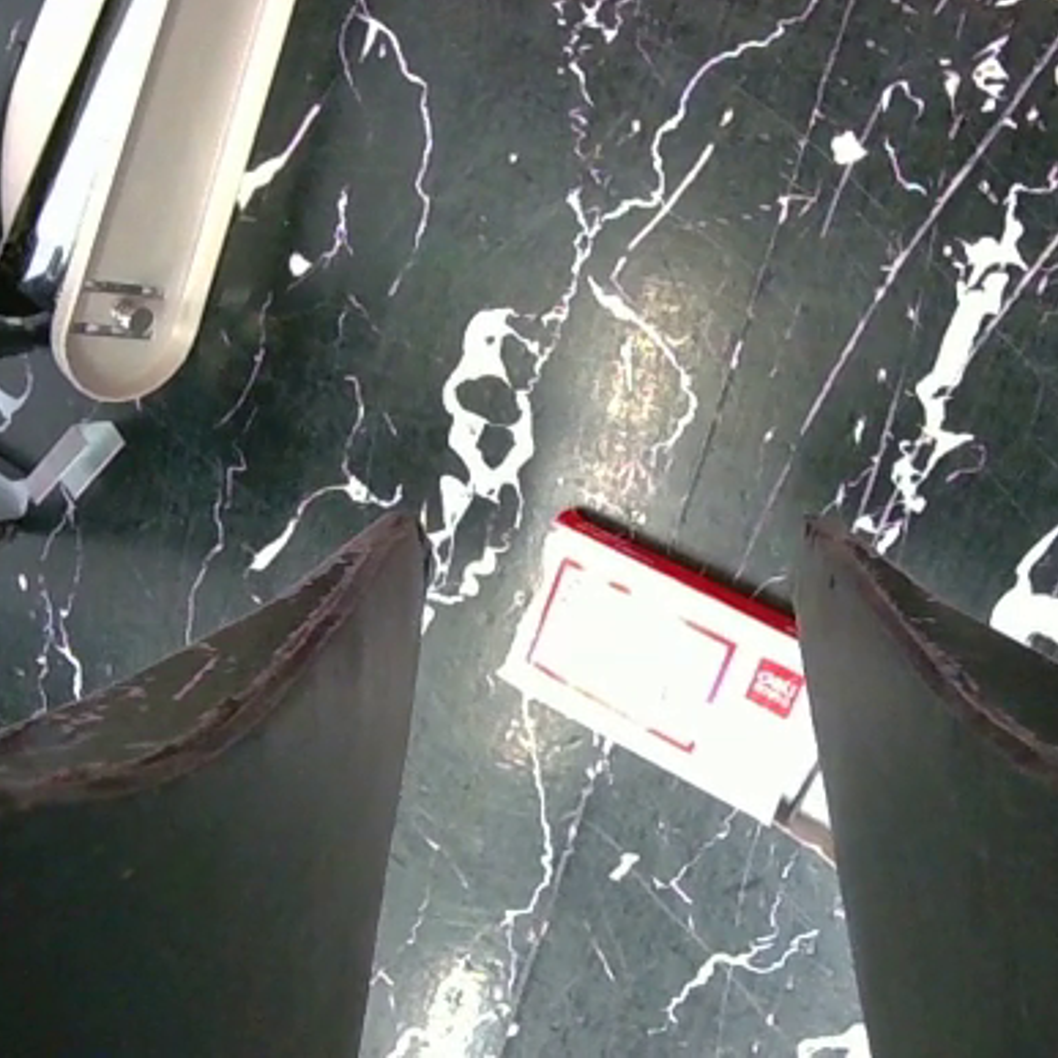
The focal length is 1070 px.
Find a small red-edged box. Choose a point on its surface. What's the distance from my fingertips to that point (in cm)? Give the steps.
Where the fingertips would meet: pixel (613, 553), depth ≈ 14.9 cm
Small red-edged box: pixel (643, 649), depth ≈ 22.8 cm
Ahead = object depth − fingertip depth = 22.8 − 14.9 = 7.9 cm
Right of the fingertips ≈ 0.6 cm
Down from the fingertips ≈ 3.1 cm
Distance = √(ahead² + right² + down²) = √(7.9² + 0.6² + 3.1²) = 8.5 cm
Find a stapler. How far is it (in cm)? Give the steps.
Location: (118, 135)
Opposite edges: (32, 26), (265, 98)
Span in the image = √((265 − 32)² + (98 − 26)²) = 244 px
Real span ≈ 5.8 cm
Depth = focal length × real span ÷ span in the image = 1070 × 5.8 ÷ 244 = 25.4 cm
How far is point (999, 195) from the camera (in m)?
0.207
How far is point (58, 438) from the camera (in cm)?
29.9
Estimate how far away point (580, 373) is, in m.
0.241
